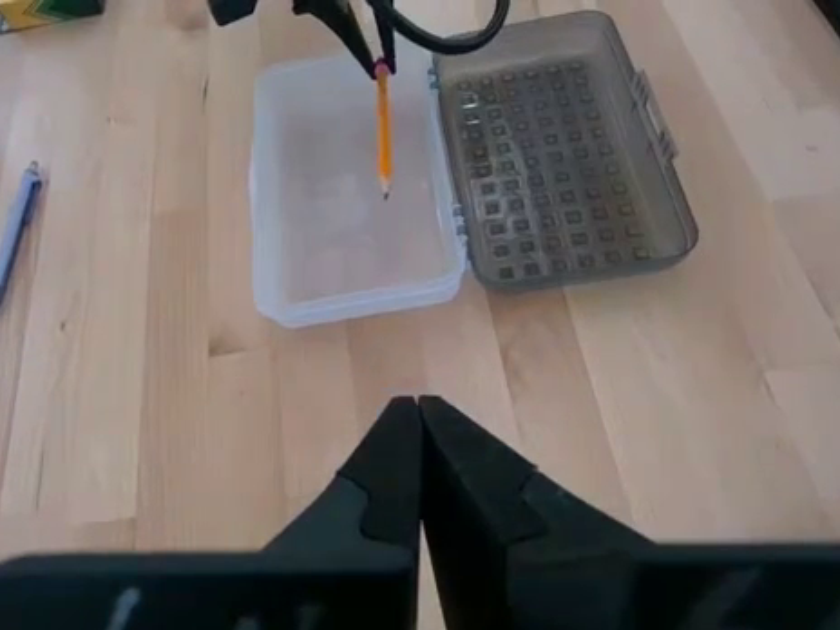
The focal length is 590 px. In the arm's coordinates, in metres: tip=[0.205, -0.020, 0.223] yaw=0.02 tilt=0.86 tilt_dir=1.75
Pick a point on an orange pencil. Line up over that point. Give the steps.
Orange pencil: pixel (382, 69)
Spot straight below the gripper: (464, 560)
Offset right in the image ≈ -0.034 m
Offset up in the image ≈ 0.330 m
Image right, in the arm's axes = (cos(yaw), sin(yaw)) = (cos(0.02), sin(0.02)) = (1.000, 0.020)
Image up, in the arm's axes = (-sin(yaw), cos(yaw)) = (-0.020, 1.000)
Move = offset right * image right + offset up * image up = -0.034 * (1.000, 0.020) + 0.330 * (-0.020, 1.000) = (-0.041, 0.329) m
Goal = tip + move = (0.205, -0.020) + (-0.041, 0.329) = (0.164, 0.309) m
Length of the move = sqrt((-0.041)^2 + 0.329^2) = 0.332 m
Lined up before the move (within 0.02 m)? 0.332 >= 0.02, so no
